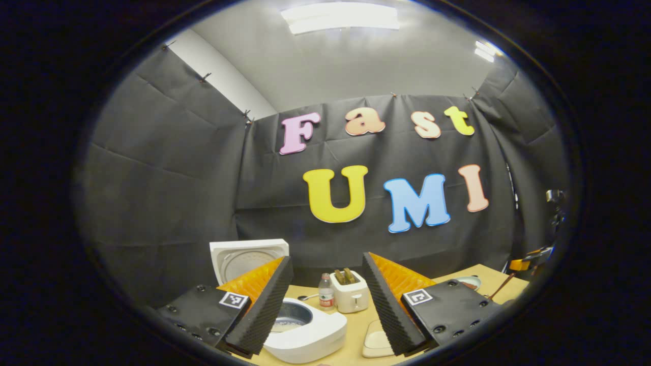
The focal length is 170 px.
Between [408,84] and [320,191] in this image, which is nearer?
[320,191]

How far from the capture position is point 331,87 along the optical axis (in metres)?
2.28

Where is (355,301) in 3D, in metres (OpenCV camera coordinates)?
(0.117, 0.540, 0.487)

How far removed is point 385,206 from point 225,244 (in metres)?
0.74

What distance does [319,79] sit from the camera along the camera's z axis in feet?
6.95

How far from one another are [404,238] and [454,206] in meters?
0.35

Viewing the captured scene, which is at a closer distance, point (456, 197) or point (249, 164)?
point (456, 197)

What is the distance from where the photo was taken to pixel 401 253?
0.70 m

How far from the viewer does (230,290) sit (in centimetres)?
7.2

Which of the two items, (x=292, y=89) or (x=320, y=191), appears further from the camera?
(x=292, y=89)

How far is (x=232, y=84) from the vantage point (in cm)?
167.1

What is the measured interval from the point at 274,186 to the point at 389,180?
70.0cm

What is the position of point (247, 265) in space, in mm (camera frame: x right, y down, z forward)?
(-247, 290, 408)

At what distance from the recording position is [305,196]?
0.93 metres

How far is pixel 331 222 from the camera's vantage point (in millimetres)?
853

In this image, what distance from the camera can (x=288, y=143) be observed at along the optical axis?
1.09m

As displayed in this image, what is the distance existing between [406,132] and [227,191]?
4.215 feet
